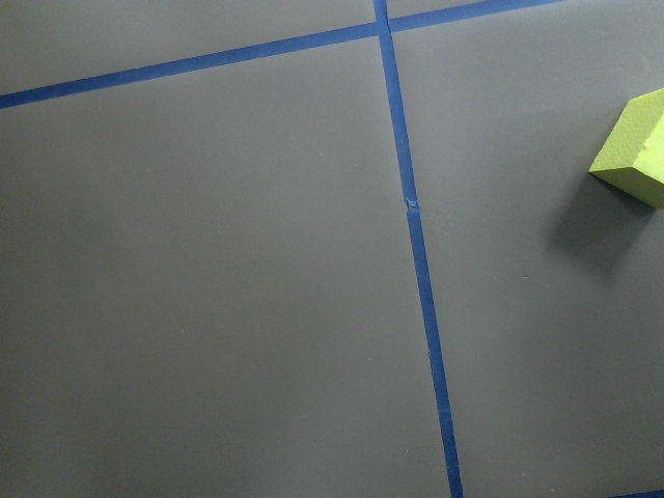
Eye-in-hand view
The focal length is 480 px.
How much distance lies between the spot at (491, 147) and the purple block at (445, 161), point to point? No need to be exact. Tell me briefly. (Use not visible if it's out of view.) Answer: not visible
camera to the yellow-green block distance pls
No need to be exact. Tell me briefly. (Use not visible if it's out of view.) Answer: The camera is 12 in from the yellow-green block.
